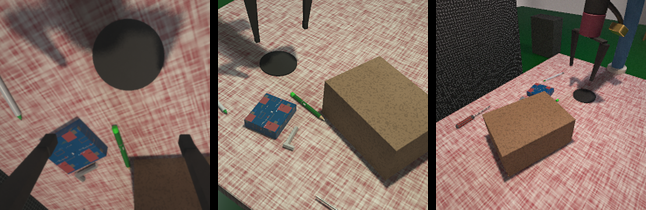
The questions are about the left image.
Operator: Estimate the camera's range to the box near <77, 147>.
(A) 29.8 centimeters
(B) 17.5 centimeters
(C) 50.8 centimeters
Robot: A
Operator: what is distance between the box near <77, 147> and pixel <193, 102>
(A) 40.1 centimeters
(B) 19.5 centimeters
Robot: B
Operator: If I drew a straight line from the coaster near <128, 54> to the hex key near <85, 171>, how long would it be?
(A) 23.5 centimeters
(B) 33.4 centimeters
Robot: A
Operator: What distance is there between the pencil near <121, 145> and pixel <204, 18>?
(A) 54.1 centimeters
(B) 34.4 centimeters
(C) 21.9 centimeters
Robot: C
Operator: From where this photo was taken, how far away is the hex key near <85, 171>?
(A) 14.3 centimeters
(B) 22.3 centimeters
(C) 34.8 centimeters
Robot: C
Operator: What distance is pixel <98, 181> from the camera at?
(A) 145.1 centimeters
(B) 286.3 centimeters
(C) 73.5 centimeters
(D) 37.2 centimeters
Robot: D
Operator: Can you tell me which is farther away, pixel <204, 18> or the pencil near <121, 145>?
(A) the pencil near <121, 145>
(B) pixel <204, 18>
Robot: A
